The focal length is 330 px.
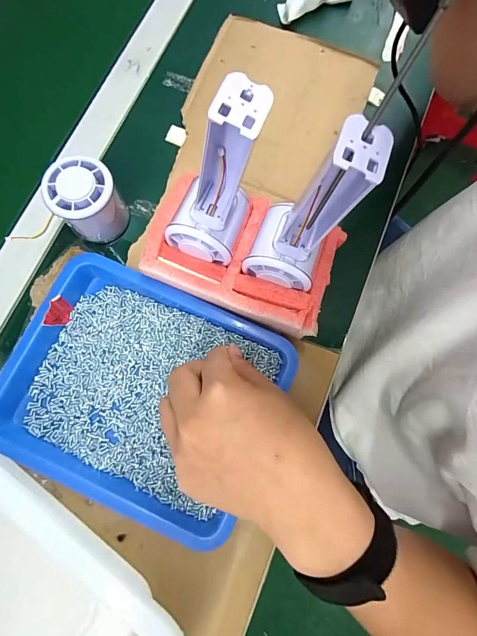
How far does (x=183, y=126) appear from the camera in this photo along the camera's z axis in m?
0.35

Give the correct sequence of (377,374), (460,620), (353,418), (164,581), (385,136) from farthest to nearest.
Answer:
(353,418) → (377,374) → (164,581) → (460,620) → (385,136)

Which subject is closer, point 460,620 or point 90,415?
point 460,620

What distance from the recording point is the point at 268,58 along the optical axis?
365 mm

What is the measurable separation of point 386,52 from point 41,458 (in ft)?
1.76

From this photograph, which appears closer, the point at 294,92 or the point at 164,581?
the point at 164,581

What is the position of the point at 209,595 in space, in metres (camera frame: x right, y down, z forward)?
(-0.023, 0.219, 0.265)

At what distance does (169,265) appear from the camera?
270 millimetres

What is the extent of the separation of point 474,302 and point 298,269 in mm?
130

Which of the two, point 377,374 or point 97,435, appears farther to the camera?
point 377,374

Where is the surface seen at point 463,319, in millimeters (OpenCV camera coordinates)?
(171, 1, 254)

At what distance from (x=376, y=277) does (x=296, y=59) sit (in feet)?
0.86

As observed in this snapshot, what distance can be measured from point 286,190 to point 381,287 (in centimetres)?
16.4

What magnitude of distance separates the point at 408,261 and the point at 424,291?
0.05 metres

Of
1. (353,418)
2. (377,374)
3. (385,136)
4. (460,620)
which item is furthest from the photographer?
(353,418)

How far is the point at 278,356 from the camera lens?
28.9cm

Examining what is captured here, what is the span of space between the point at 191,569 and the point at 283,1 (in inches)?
23.19

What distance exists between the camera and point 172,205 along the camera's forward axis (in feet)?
0.93

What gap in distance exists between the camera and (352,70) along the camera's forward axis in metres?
0.36

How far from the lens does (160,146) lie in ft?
1.14

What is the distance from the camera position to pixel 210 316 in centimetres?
29.1

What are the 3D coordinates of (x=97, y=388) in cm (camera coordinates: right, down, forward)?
(-12.3, 6.2, 28.8)

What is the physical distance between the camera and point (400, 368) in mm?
322
